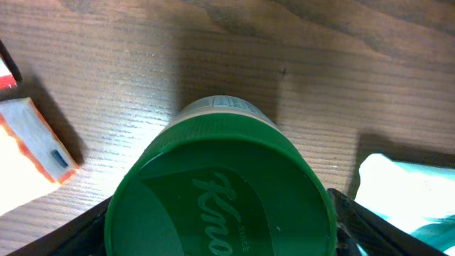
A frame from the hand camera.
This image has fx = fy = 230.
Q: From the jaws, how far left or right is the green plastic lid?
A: 1 millimeter left
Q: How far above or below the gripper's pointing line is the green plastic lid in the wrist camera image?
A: 28 millimeters up
